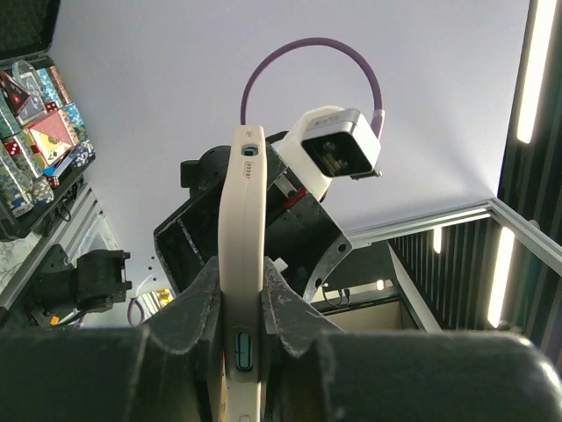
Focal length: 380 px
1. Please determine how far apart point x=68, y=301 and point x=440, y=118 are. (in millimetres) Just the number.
799
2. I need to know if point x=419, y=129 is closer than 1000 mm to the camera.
yes
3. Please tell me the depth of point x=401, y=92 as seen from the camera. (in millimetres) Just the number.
799
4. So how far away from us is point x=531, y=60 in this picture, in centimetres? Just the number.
240.1
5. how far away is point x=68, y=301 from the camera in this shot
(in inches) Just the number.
21.5
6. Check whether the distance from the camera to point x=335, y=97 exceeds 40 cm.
yes
